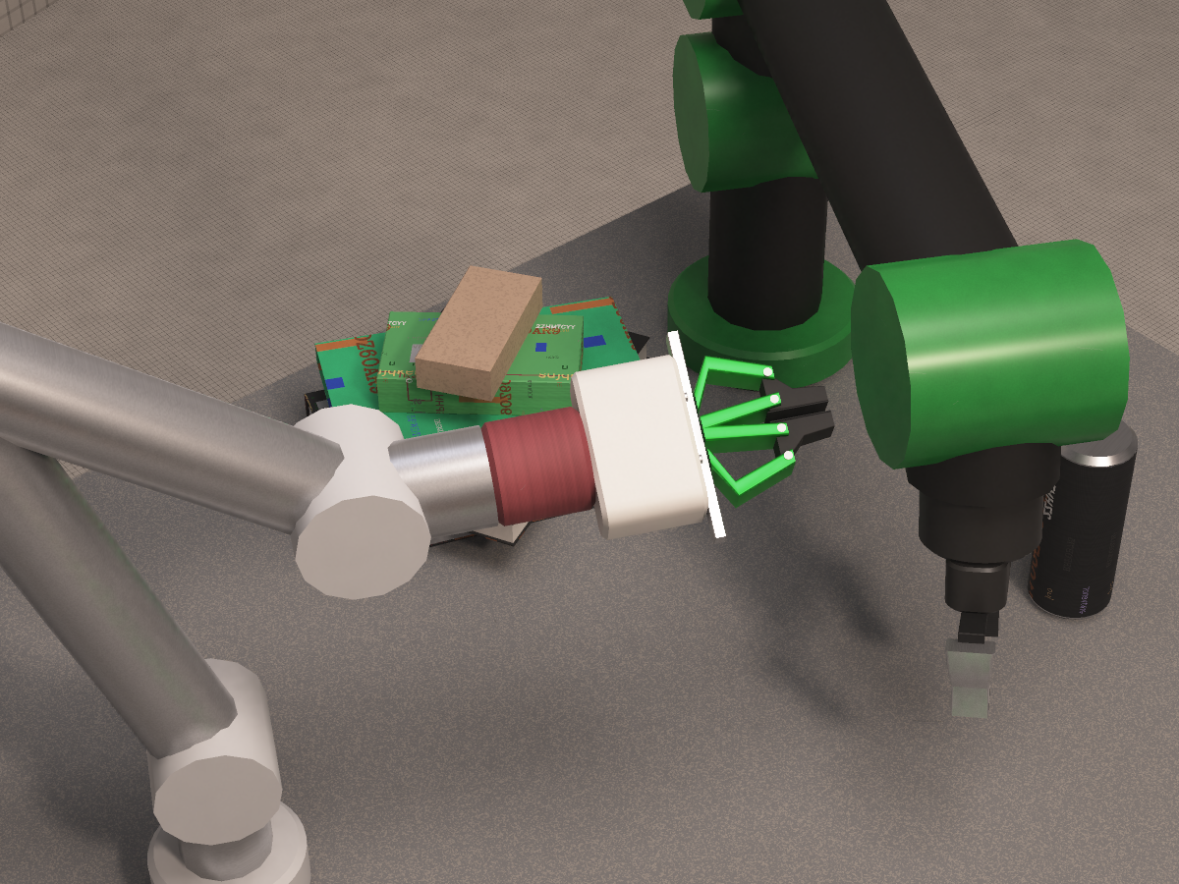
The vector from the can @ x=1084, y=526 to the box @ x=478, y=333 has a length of 0.40 metres.
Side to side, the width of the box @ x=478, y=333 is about 0.06 metres.
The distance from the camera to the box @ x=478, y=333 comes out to 1.54 metres.
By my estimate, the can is 1.45 metres from the camera.
